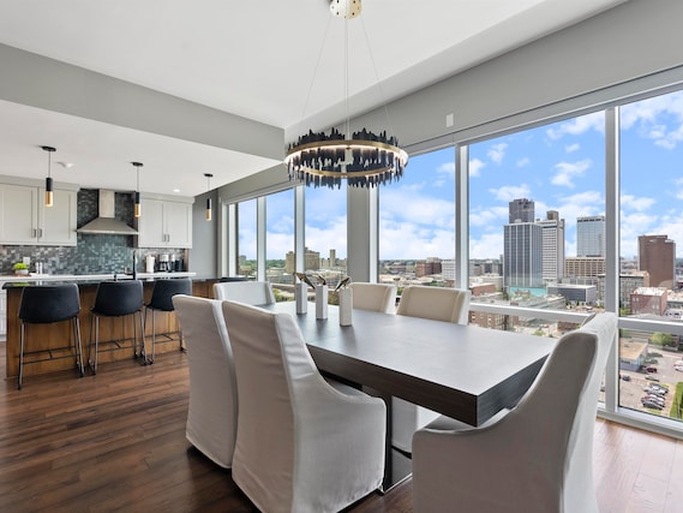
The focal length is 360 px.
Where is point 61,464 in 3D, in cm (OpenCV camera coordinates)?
(-157, 117, 206)

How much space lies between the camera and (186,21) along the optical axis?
8.41ft

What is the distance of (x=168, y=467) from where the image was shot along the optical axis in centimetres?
203

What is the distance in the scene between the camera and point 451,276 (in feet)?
12.2

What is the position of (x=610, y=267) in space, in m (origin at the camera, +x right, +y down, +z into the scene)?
(1.98, 0.08, 2.66)

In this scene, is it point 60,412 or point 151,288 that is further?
point 151,288

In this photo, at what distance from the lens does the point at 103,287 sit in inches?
146

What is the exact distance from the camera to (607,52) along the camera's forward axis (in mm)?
2564

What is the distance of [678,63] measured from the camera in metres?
2.29

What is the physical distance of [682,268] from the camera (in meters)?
2.44

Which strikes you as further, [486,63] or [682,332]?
[486,63]

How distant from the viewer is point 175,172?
5097 mm

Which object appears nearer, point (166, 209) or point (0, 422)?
point (0, 422)

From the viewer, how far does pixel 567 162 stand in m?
2.97

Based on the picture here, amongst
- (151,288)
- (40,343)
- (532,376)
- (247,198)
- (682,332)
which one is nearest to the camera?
(532,376)

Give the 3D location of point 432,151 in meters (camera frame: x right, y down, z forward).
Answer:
(0.98, -1.12, 3.89)

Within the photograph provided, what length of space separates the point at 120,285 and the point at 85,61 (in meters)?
2.05

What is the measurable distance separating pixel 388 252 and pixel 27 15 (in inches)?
144

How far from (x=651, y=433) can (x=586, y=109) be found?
7.67ft

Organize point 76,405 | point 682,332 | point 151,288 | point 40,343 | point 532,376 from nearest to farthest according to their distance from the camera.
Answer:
point 532,376 < point 682,332 < point 76,405 < point 40,343 < point 151,288

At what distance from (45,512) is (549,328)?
3.40m

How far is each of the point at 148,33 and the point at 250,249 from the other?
15.0 ft

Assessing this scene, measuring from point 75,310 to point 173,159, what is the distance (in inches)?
79.5
